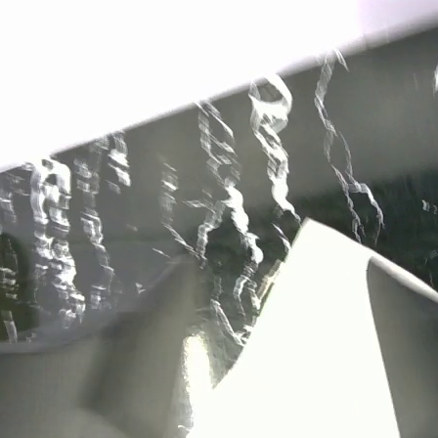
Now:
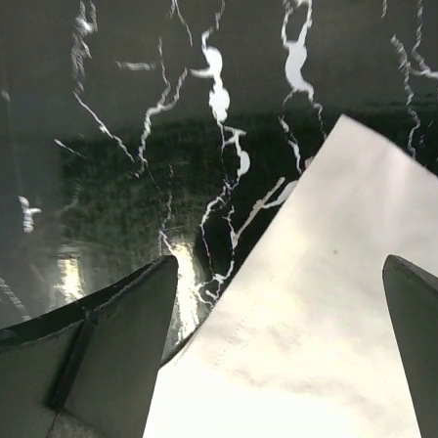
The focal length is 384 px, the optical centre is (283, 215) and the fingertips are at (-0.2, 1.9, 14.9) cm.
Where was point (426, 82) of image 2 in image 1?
[360, 195]
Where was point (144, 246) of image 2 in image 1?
[207, 311]
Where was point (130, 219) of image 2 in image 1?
[198, 294]
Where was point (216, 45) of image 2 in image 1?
[239, 189]
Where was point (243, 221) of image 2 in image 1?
[262, 291]
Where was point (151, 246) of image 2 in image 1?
[211, 311]
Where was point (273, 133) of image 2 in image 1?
[273, 235]
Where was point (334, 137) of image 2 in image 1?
[305, 232]
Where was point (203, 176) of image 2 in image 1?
[237, 265]
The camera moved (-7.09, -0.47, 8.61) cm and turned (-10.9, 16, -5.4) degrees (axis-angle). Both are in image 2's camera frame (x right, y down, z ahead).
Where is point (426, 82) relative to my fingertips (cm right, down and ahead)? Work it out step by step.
Match in image 1: (360, 195)
Lens distortion: small
Without the rotation = (360, 195) rotated by (10.9, -16, 5.4) degrees = (257, 123)
Parallax in x = 257 - 426 = -169 px
Pixels from centre = 257 - 283 = -26 px
Depth = (focal length · move right - pixels from centre · move ahead) / parallax = (384 · (-7.09) - (-26) · 8.61) / (-169) = (-2722.56 - (-223.86)) / (-169) = -2498.7 / (-169) = 14.8 cm
Right of the camera = (x - centre x) · depth / focal length = (426 - 283) · 14.8 / 384 = 5.5 cm
Down from the camera = (y - centre y) · depth / focal length = (82 - 215) · 14.8 / 384 = -5.1 cm
Offset = (right, down, depth) - fingertips = (5.5, -5.1, 14.8) - (-0.2, 1.9, 14.9) = (5.7, -7.0, -0.1) cm
Is that point where the fingertips would close? no
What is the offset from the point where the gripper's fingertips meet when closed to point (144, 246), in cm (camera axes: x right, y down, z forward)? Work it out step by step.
Match in image 1: (207, 311)
Lens distortion: small
Without the rotation = (207, 311) rotated by (10.9, -16, 5.4) degrees = (83, 228)
Parallax in x = 83 - 144 = -61 px
Pixels from centre = 83 - 283 = -200 px
Depth = (focal length · move right - pixels from centre · move ahead) / parallax = (384 · (-7.09) - (-200) · 8.61) / (-61) = (-2722.56 - (-1722)) / (-61) = -1000.56 / (-61) = 16.4 cm
Right of the camera = (x - centre x) · depth / focal length = (144 - 283) · 16.4 / 384 = -5.9 cm
Down from the camera = (y - centre y) · depth / focal length = (246 - 215) · 16.4 / 384 = 1.3 cm
Offset = (right, down, depth) - fingertips = (-5.9, 1.3, 16.4) - (-0.2, 1.9, 14.9) = (-5.7, -0.6, 1.5) cm
Is that point where the fingertips would close? no
